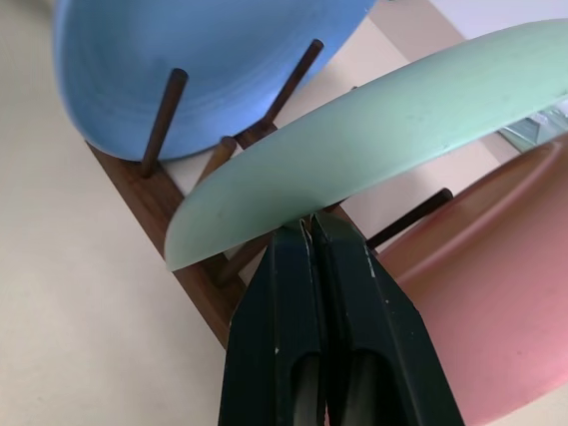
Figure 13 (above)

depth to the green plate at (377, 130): 84 mm.
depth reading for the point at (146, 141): 210 mm.
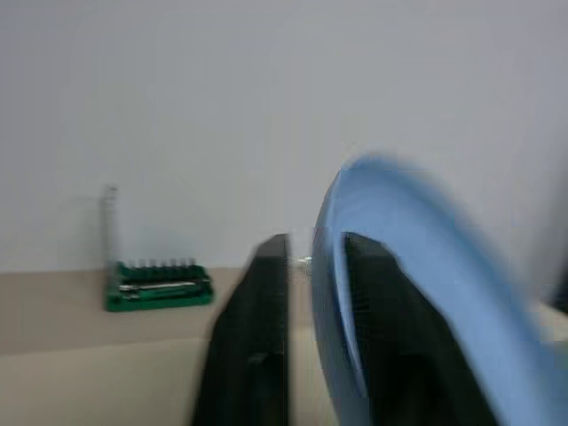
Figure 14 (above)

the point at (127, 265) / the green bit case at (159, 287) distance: 99 mm.
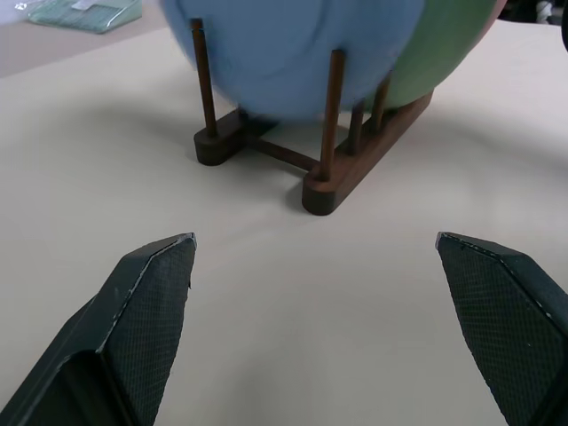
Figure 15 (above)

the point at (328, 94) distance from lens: 183 mm.
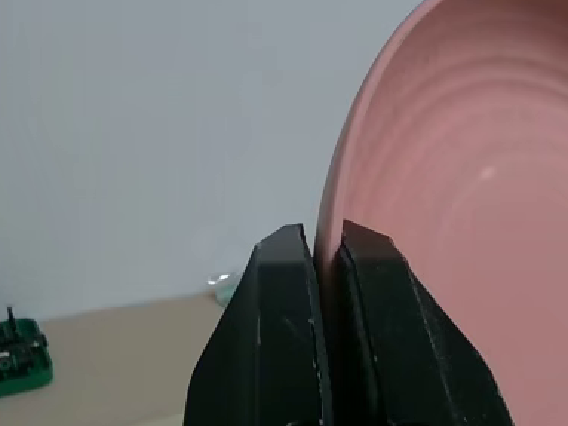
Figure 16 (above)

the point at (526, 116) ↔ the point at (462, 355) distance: 114 mm.
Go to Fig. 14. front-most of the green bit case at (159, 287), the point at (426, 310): The point at (426, 310).
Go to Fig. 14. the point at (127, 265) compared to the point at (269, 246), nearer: The point at (269, 246).
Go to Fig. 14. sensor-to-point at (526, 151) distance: 850 mm.
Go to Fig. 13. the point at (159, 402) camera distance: 190 mm.
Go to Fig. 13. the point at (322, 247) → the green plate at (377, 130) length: 27 mm.
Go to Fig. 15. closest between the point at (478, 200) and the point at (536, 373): The point at (536, 373).
